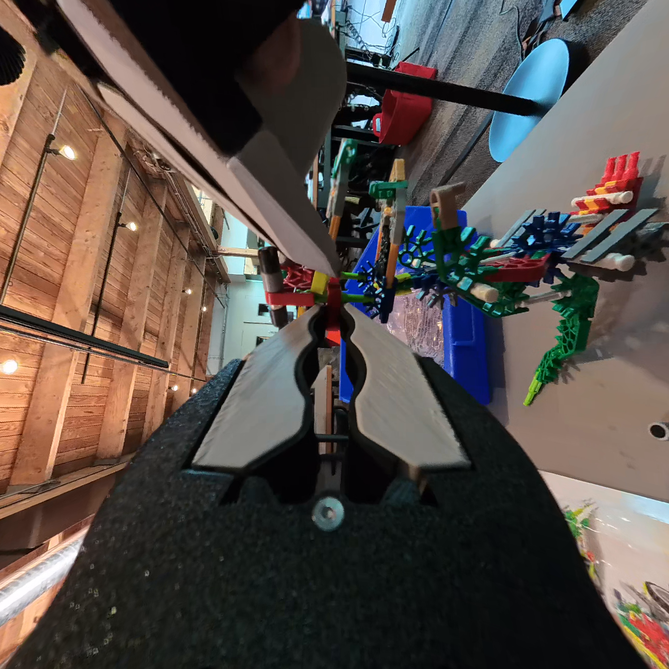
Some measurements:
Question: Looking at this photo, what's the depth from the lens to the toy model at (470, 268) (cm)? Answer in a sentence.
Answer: From the viewpoint of this photo, the toy model at (470, 268) is 12.6 cm away.

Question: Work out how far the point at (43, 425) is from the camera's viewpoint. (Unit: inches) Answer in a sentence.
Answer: The point at (43, 425) lies at roughly 109.5 in from the camera.

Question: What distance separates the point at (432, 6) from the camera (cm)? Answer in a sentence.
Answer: From the viewpoint of this photo, the point at (432, 6) is 202.9 cm away.

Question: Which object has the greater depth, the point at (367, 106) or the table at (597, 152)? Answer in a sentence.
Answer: Of the point at (367, 106) and the table at (597, 152), the one farther from the camera is the point at (367, 106).

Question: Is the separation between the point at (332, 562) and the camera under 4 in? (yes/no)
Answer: Yes

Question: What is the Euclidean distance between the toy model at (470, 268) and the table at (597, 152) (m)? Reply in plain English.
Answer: Straight-line distance, the toy model at (470, 268) to the table at (597, 152): 0.164 m.

